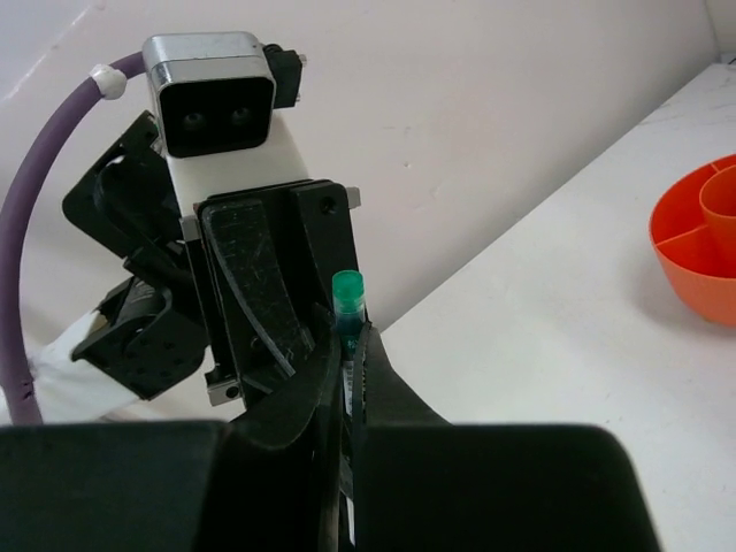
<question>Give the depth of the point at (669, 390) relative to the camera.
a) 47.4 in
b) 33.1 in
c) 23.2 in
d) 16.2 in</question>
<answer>d) 16.2 in</answer>
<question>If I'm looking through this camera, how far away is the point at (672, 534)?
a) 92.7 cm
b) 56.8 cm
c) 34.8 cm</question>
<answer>c) 34.8 cm</answer>
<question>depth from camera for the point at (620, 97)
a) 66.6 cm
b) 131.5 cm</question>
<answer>a) 66.6 cm</answer>
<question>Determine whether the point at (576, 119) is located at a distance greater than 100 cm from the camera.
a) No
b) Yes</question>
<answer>a) No</answer>
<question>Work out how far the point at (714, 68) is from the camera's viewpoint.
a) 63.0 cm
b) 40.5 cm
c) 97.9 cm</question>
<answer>a) 63.0 cm</answer>
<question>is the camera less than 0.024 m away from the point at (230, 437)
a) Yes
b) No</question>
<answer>b) No</answer>
